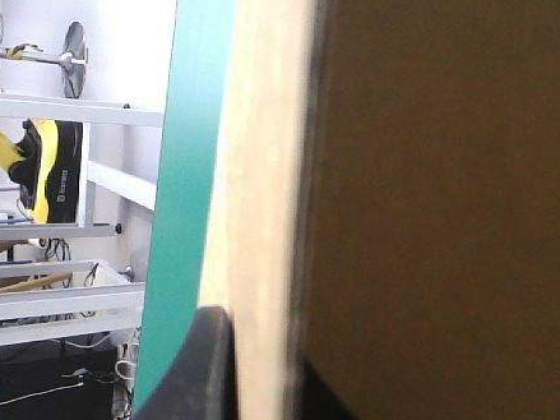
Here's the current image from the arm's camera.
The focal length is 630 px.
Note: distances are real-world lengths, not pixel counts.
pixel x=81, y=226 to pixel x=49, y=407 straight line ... 669 millimetres
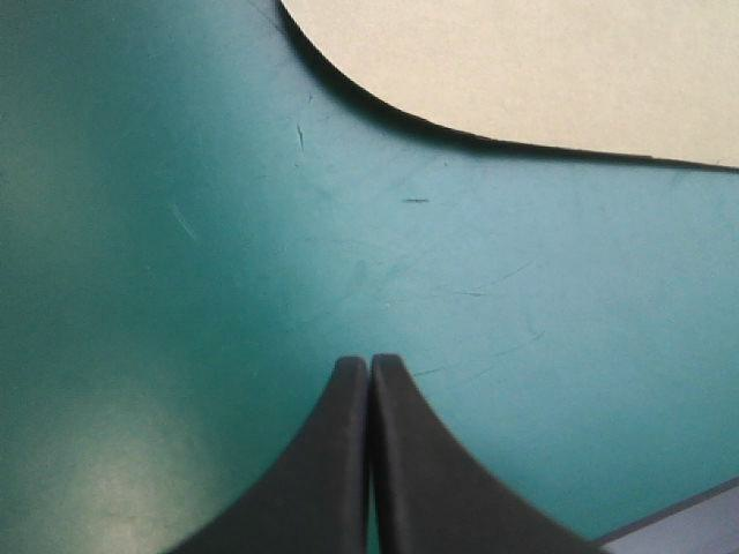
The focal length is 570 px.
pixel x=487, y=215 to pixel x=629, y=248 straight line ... 54 millimetres
